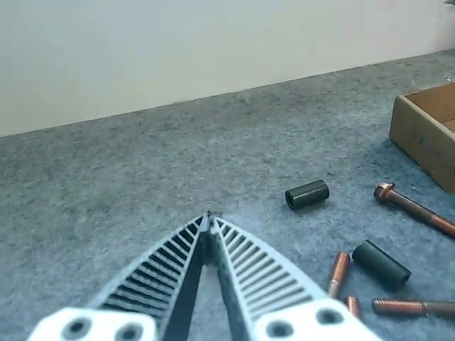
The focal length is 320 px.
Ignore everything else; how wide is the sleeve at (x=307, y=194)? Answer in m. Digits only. 0.017
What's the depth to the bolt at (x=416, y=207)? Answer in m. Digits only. 0.257
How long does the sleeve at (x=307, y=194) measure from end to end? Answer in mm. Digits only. 37
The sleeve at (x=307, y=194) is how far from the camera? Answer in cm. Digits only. 27.4
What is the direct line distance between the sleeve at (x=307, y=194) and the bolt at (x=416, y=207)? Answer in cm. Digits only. 8.5
